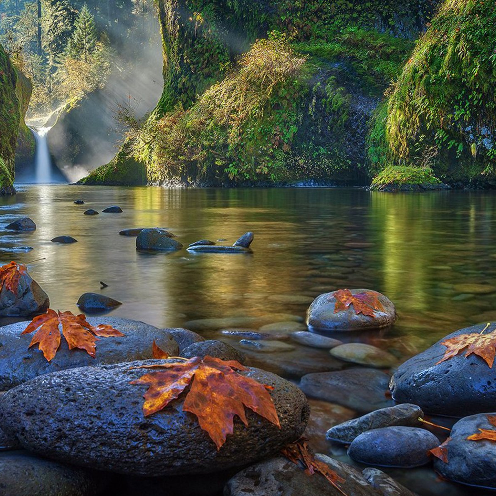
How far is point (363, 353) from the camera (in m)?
2.854
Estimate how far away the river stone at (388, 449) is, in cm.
188.9
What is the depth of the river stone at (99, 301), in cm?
396.1
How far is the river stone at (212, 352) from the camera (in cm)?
254.7
